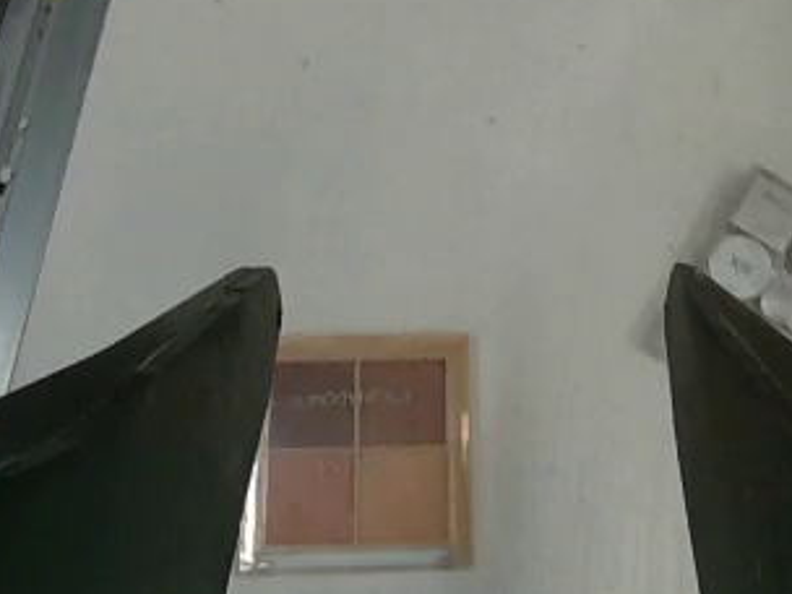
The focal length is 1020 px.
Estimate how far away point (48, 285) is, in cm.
31.4
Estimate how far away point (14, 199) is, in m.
0.32
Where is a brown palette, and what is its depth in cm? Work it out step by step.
Pixel: (363, 467)
Opposite edges: (355, 337), (355, 566)
Size in the image = 566 − 337 = 229 px
Physical size ≈ 6.6 cm
Depth = focal length × physical size ÷ size in the image = 1020 × 6.6 ÷ 229 = 29.4 cm
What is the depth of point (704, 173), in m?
0.34
